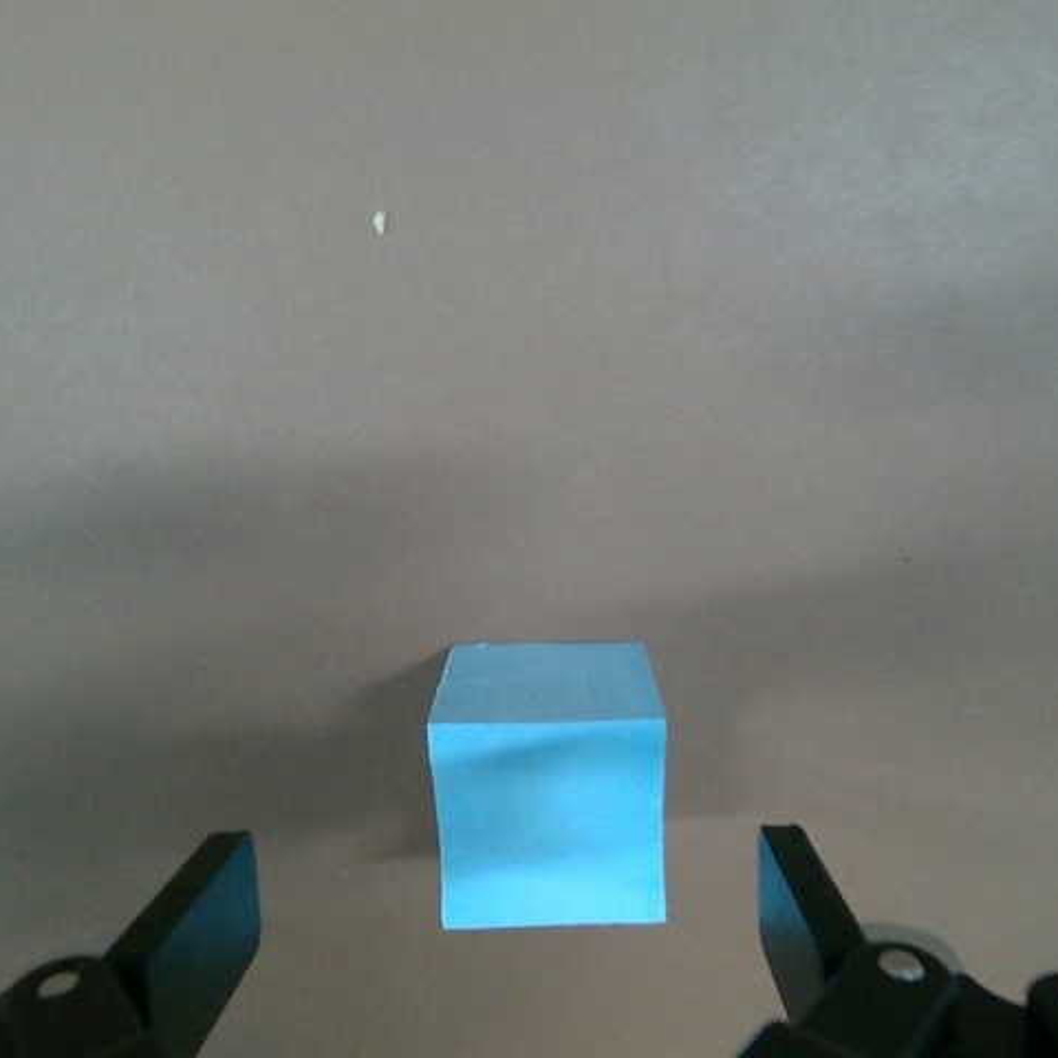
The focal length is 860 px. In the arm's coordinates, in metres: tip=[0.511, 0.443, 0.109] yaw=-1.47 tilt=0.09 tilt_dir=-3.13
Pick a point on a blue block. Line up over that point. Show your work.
Blue block: pixel (547, 783)
Where the gripper would land: (520, 741)
Gap right in the picture ≈ 0.006 m
Gap up in the picture ≈ -0.012 m
Picture right, in the arm's axes = (cos(yaw), sin(yaw)) = (cos(-1.47), sin(-1.47)) = (0.101, -0.995)
Picture up, in the arm's axes = (-sin(yaw), cos(yaw)) = (0.995, 0.101)
Move = gap right · picture right + gap up · picture up = 0.006 · (0.101, -0.995) + (-0.012) · (0.995, 0.101) = (-0.011, -0.007) m
New position = tip + move = (0.511, 0.443) + (-0.011, -0.007) = (0.500, 0.436) m
Distance to move = √((-0.011)² + (-0.007)²) = 0.013 m
Lined up to begin with (within 0.02 m)? 0.013 < 0.02, so yes
